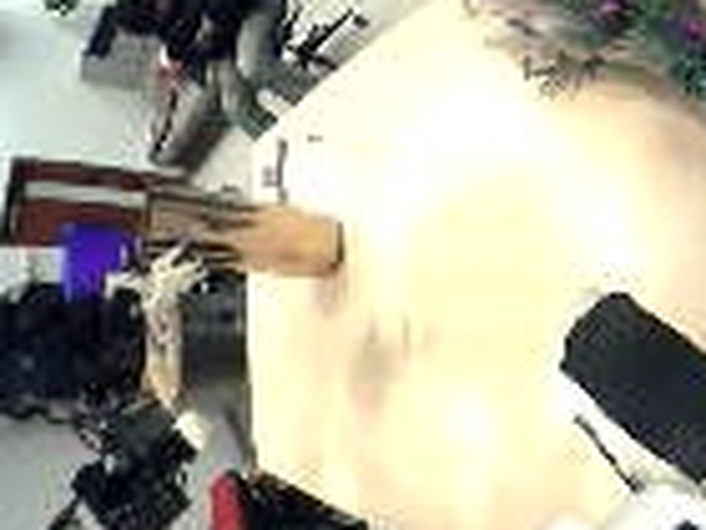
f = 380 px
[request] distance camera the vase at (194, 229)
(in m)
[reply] 0.500
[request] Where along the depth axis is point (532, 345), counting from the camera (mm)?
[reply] 362
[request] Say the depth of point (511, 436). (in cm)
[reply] 36.3
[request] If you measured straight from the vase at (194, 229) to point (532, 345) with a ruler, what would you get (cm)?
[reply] 43.9
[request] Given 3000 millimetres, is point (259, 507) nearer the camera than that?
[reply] yes
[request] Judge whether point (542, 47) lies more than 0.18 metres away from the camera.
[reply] yes
